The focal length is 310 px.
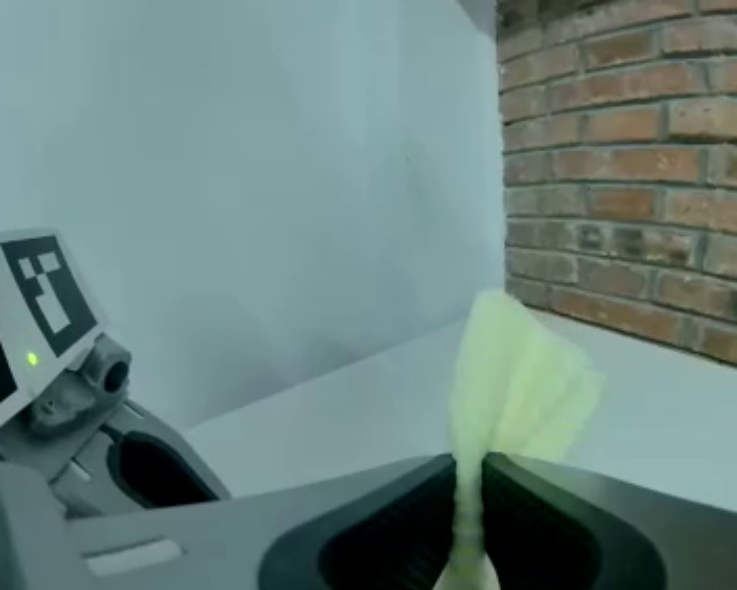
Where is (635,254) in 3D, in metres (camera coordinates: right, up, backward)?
(0.371, 0.063, -0.337)

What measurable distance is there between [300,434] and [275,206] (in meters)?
0.287

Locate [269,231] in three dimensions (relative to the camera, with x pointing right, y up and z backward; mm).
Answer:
(-135, 84, -436)

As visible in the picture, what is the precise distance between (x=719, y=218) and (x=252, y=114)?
0.614 meters

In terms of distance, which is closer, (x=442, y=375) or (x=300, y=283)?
(x=442, y=375)

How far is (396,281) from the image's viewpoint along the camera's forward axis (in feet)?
1.687

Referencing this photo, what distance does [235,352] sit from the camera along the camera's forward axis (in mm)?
447

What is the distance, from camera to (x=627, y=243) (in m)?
0.345

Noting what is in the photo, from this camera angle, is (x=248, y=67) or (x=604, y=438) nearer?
(x=604, y=438)

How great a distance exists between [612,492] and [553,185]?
512 millimetres

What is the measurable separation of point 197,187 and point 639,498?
48.6 cm

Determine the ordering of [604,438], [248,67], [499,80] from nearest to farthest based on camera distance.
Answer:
[604,438], [248,67], [499,80]

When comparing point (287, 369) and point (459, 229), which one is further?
point (459, 229)

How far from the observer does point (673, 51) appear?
214 millimetres

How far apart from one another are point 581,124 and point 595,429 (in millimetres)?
436

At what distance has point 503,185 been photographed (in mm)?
538

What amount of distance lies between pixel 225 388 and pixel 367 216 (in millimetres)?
320

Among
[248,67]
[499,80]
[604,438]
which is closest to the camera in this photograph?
[604,438]

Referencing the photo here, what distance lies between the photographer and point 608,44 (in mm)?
289

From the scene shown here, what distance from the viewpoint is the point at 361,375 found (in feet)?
1.438

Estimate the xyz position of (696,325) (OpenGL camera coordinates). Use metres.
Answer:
(0.427, -0.041, -0.268)

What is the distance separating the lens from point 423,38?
43.3 centimetres

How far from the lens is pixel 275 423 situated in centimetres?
36.9
